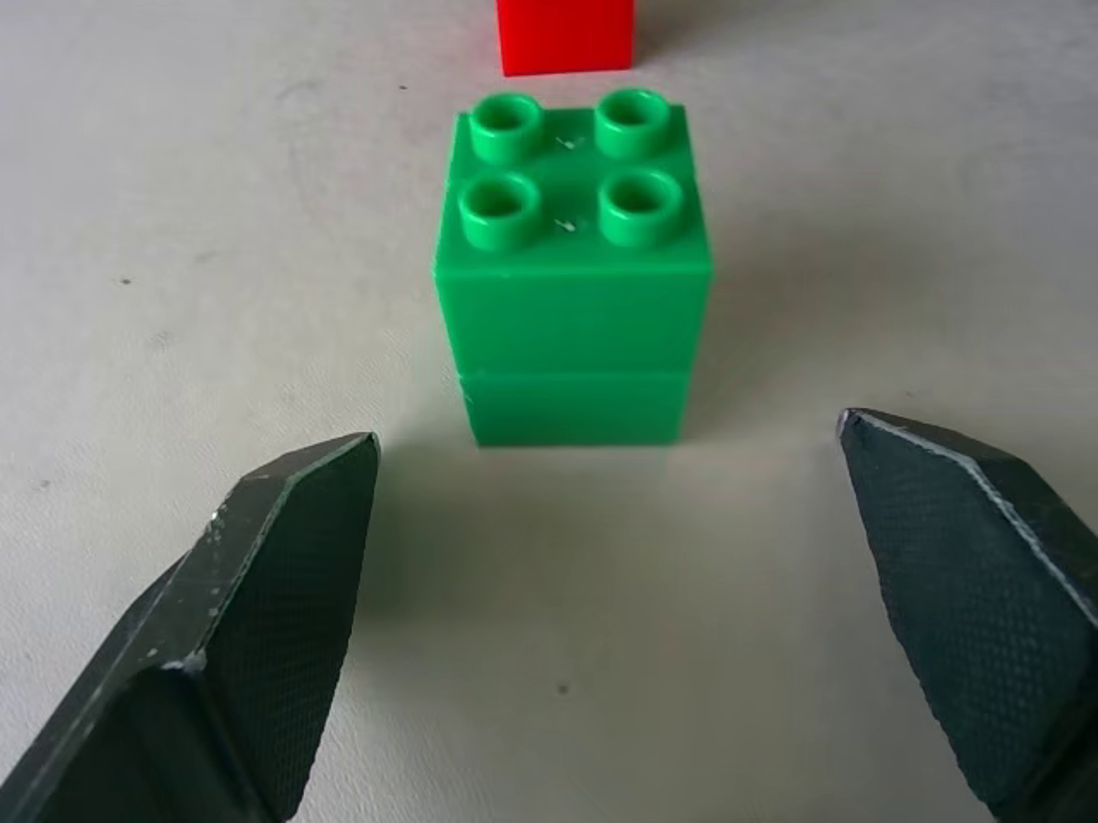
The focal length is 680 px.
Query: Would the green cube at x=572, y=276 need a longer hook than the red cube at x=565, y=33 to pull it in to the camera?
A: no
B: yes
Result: A
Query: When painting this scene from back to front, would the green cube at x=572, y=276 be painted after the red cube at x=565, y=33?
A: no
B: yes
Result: B
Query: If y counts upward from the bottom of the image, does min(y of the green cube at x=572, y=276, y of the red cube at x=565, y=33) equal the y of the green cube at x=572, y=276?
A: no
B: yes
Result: B
